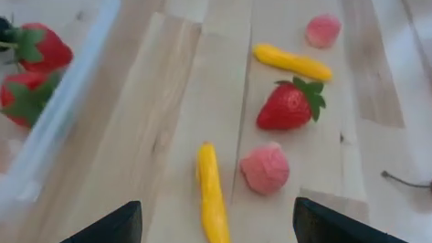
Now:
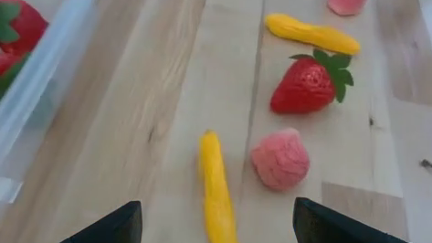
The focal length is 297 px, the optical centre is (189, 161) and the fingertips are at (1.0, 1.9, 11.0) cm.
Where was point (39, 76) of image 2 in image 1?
[72, 93]
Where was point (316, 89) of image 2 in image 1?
[295, 110]
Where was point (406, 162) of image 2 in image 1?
[370, 172]
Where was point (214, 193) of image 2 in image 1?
[209, 195]
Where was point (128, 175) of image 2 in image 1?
[134, 180]
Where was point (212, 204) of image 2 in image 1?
[208, 204]
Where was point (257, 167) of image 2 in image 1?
[245, 174]
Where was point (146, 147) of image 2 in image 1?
[150, 156]
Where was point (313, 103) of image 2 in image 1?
[293, 122]
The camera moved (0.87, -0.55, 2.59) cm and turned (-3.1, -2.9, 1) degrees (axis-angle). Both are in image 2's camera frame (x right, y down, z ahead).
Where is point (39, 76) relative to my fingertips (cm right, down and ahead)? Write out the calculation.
Same point in image 1: (72, 93)
Lens distortion: small
Without the rotation = (72, 93) rotated by (3.1, 2.9, -1) degrees = (86, 79)
Parallax in x = 86 - 39 = 47 px
Pixels from centre = 86 - 189 = -103 px
Depth = (focal length * move right - pixels from centre * move ahead) / parallax = (297 * 0.87 - (-103) * 2.59) / 47 = (258.39 - (-266.77)) / 47 = 525.16 / 47 = 11.2 cm
Right of the camera = (x - centre x) * depth / focal length = (39 - 189) * 11.2 / 297 = -5.7 cm
Down from the camera = (y - centre y) * depth / focal length = (76 - 161) * 11.2 / 297 = -3.2 cm
From the fingertips = (right, down, depth) - fingertips = (-5.7, -3.2, 11.2) - (1.0, 1.9, 11.0) = (-6.7, -5.1, 0.2) cm
Is that point where the fingertips would close? no
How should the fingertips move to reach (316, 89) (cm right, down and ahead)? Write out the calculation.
Same point in image 1: (295, 110)
Lens distortion: small
Without the rotation = (295, 110) rotated by (3.1, 2.9, -1) degrees = (312, 90)
Parallax in x = 312 - 316 = -4 px, too small to triangulate
Depth: about 16.2 cm
Right of the camera = (x - centre x) * depth / focal length = (316 - 189) * 16.2 / 297 = 6.9 cm
Down from the camera = (y - centre y) * depth / focal length = (89 - 161) * 16.2 / 297 = -3.9 cm
From the fingertips = (right, down, depth) - fingertips = (6.9, -3.9, 16.2) - (1.0, 1.9, 11.0) = (5.9, -5.8, 5.2) cm
Is that point where the fingertips would close? no
